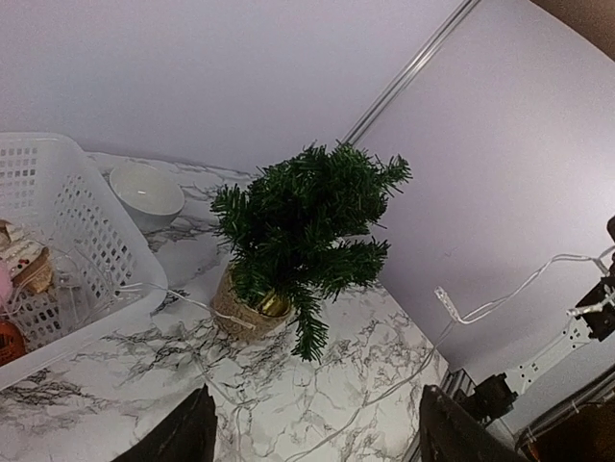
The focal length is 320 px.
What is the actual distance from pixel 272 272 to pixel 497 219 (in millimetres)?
678

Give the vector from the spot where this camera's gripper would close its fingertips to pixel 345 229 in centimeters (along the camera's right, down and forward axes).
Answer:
(3.2, -6.1, 24.3)

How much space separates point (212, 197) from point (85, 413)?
1.581ft

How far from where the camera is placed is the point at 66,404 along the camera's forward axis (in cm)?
21.1

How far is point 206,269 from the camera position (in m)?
0.477

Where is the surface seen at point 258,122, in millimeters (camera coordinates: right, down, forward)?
(-127, -267, 716)

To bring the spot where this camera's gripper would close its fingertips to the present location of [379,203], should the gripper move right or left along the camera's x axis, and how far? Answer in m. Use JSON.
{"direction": "right", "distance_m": 0.065}

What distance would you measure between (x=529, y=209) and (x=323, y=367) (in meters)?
0.645

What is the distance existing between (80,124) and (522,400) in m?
1.198

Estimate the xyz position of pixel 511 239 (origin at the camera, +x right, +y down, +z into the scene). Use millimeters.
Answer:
(512, 4, 733)

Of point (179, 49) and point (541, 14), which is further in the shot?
point (541, 14)

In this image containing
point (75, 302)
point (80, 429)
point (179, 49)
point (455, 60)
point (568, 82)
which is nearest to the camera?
point (80, 429)

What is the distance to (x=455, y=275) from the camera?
0.821m

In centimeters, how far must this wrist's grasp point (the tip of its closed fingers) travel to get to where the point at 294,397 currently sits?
34.7

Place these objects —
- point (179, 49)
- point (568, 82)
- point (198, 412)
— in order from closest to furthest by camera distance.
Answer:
point (198, 412) < point (179, 49) < point (568, 82)

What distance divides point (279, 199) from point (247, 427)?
25.8cm

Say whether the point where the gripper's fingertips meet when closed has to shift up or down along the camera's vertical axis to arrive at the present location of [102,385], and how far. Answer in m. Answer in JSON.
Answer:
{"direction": "down", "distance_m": 0.092}

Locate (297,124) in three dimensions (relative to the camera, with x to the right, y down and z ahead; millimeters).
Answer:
(-42, -289, 799)

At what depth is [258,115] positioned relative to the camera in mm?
697

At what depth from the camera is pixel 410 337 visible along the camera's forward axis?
2.411ft

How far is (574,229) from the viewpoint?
25.07 inches

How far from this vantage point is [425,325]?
0.864m

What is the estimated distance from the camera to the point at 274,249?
12.37 inches

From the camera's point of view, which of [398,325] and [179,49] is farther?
[398,325]

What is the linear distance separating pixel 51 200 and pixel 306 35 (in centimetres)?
56.2

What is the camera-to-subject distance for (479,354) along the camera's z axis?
77.4cm

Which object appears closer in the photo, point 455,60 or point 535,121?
point 535,121
